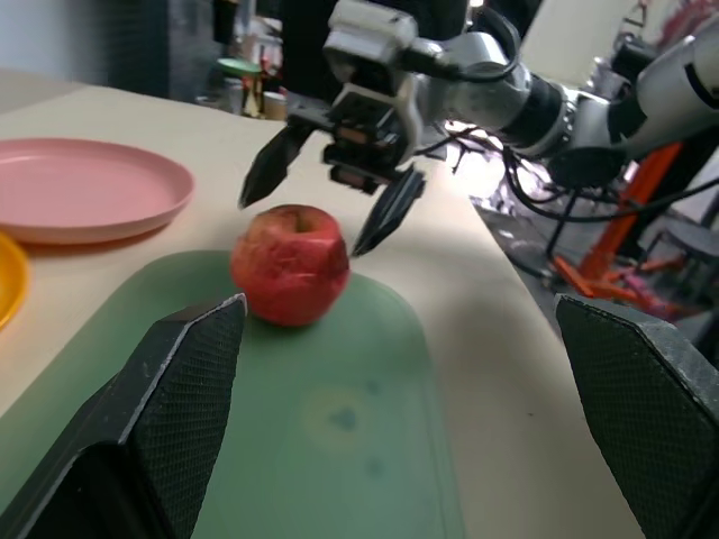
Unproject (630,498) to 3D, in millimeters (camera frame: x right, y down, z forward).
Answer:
(46, 39, 74)

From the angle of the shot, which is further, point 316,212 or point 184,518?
point 316,212

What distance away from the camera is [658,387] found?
6.7cm

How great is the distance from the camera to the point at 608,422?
0.080 m

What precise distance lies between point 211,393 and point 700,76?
37.2 centimetres

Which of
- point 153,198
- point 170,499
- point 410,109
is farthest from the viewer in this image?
point 153,198

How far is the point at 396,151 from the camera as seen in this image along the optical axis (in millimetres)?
289

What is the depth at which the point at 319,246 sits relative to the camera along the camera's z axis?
10.25 inches

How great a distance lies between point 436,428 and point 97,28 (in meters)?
1.129

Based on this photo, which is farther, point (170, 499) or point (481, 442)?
point (481, 442)

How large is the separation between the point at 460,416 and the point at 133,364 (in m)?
0.221

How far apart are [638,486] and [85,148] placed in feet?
1.680

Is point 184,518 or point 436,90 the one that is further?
point 436,90

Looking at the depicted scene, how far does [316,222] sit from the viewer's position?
27.5 cm

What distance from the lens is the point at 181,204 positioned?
0.362 metres

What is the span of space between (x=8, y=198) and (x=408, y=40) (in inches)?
12.91

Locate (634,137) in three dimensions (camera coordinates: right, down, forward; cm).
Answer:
(22.2, -10.9, 35.5)

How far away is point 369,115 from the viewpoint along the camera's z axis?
0.271m

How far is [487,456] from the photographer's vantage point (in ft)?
0.766

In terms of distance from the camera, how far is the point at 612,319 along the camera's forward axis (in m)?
0.079

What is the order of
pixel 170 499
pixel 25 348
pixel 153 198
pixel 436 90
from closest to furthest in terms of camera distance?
1. pixel 170 499
2. pixel 25 348
3. pixel 436 90
4. pixel 153 198

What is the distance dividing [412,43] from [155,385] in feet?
0.796

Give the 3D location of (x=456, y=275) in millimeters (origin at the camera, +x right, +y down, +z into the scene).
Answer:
(87, 4, 403)
